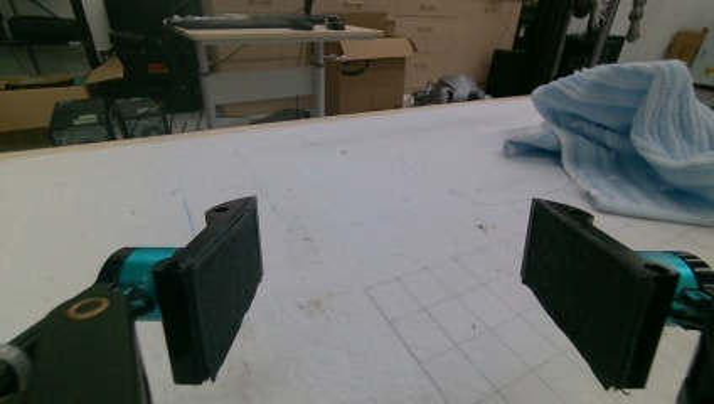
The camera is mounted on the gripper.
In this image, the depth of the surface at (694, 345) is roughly 163 mm.
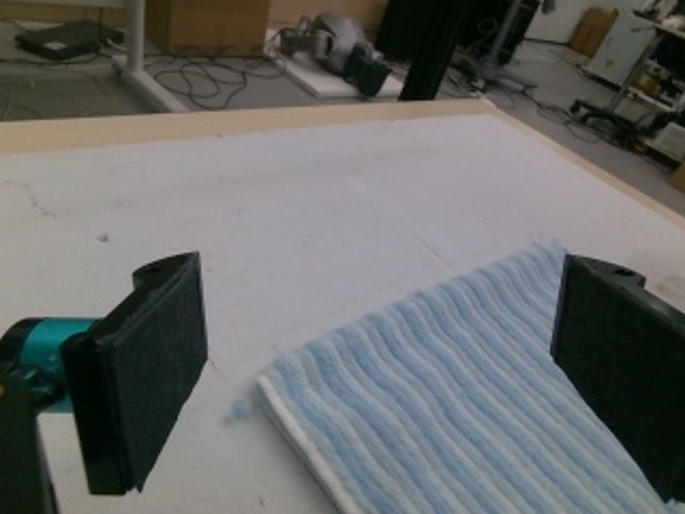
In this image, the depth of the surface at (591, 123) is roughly 3255 mm.
